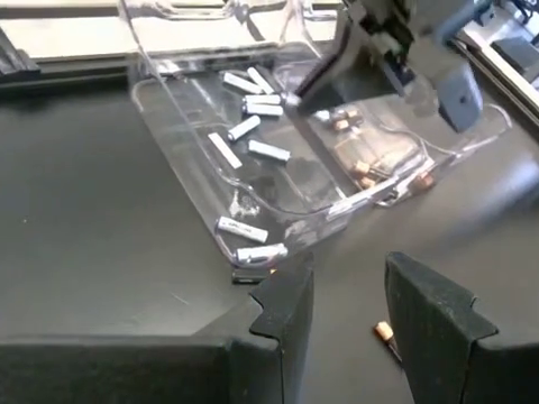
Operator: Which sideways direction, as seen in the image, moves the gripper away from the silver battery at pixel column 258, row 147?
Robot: right
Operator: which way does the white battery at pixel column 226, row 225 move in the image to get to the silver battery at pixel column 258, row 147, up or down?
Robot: up
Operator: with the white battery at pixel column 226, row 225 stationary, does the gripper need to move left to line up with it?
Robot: yep
